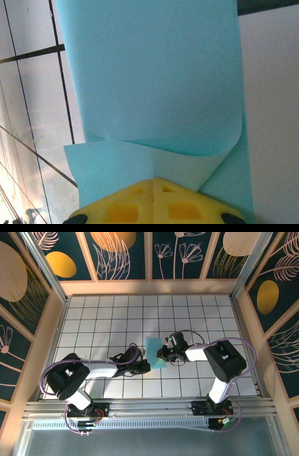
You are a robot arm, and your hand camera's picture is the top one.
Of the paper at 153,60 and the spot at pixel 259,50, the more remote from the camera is the paper at 153,60.
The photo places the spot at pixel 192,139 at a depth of 3.0 inches.
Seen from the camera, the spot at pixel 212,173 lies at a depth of 2.8 inches.
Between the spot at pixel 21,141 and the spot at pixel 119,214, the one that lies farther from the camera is the spot at pixel 21,141.
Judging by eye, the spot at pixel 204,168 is 2.9 inches from the camera.
